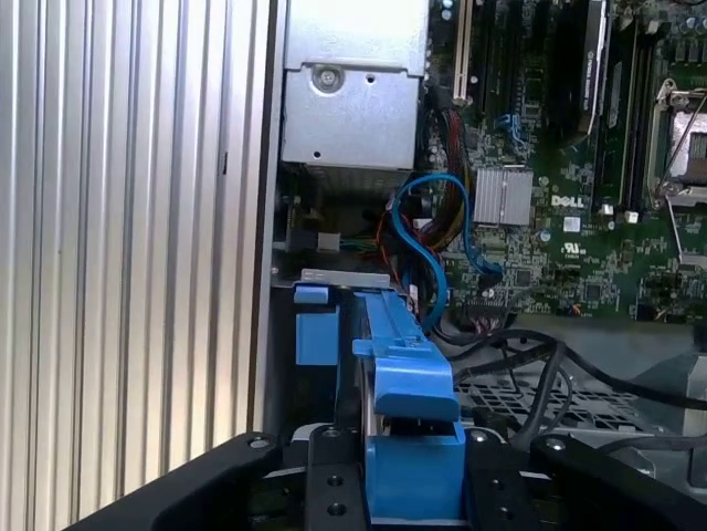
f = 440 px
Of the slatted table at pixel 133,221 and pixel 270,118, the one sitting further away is the slatted table at pixel 133,221.
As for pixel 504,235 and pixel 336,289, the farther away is pixel 504,235.
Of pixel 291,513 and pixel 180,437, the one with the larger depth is pixel 180,437.
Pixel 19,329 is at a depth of 0.381 meters.
